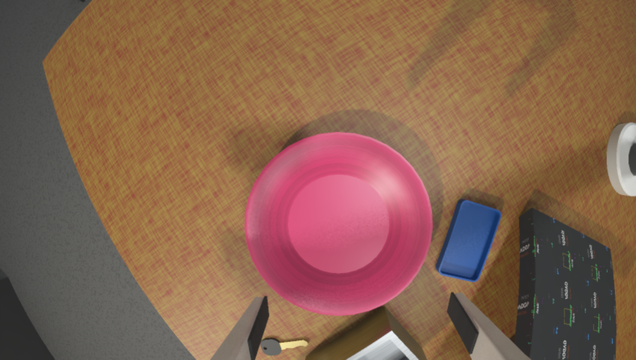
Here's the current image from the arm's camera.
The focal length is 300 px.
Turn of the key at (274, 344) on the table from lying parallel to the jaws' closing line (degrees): 13
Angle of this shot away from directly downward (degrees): 5
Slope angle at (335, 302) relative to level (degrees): 30
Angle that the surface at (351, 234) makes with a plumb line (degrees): 90
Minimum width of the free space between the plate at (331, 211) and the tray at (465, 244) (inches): 1
